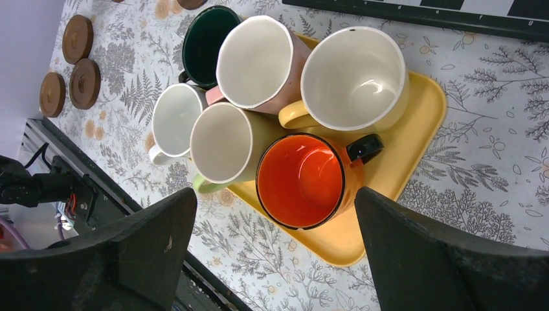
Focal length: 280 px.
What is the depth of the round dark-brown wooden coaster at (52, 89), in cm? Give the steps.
Physical size ≈ 10.6 cm
Edge pixels: (51, 117), (53, 73)
Size in the image = √((53 - 51)² + (117 - 73)²) = 44 px
Distance = focal length × physical size / size in the image = 280 × 10.6 / 44 = 67.5 cm
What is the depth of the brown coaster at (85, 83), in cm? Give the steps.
Physical size ≈ 10.8 cm
Edge pixels: (84, 58), (84, 109)
Size in the image = 109 - 58 = 51 px
Distance = focal length × physical size / size in the image = 280 × 10.8 / 51 = 59.3 cm
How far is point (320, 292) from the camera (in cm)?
33.0
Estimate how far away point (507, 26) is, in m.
0.23
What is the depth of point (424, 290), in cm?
8.0
